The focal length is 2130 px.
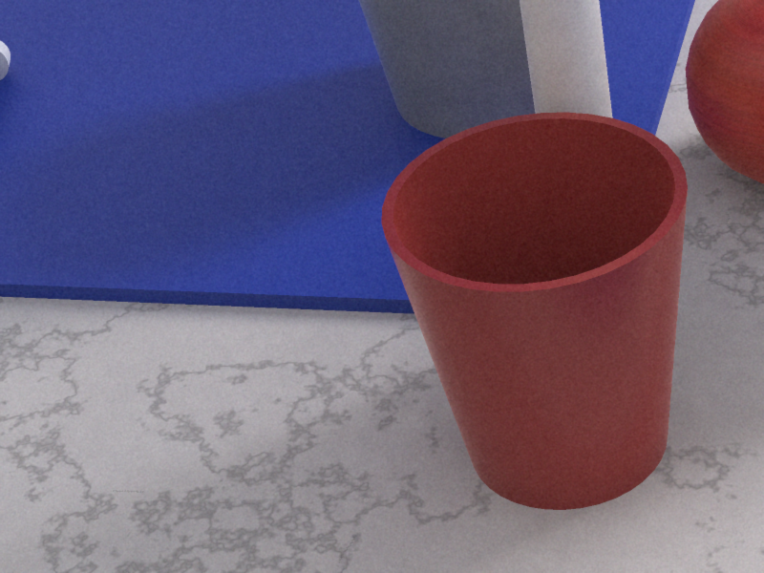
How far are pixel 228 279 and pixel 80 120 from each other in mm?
121

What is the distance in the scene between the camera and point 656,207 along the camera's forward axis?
54.9 cm

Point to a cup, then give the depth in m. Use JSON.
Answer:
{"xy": [559, 347], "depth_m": 0.517}

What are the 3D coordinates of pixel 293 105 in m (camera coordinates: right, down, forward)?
(-0.030, -0.062, 0.734)

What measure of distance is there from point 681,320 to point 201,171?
0.593 feet

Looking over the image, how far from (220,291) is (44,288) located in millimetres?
60

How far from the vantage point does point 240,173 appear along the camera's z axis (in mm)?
705

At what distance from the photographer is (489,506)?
567 mm

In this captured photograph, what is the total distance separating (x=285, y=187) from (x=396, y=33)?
0.062m

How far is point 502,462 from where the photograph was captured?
0.555 metres

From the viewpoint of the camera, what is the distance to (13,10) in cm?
82.2

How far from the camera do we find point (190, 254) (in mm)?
673

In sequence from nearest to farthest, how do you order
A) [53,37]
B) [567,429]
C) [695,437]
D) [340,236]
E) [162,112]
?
[567,429]
[695,437]
[340,236]
[162,112]
[53,37]

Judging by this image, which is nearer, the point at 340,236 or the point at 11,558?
the point at 11,558

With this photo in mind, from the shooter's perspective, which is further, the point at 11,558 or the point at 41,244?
the point at 41,244

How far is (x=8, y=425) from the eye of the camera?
0.627m

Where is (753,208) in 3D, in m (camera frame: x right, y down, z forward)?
(0.114, -0.024, 0.653)

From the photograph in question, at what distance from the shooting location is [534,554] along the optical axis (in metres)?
0.550
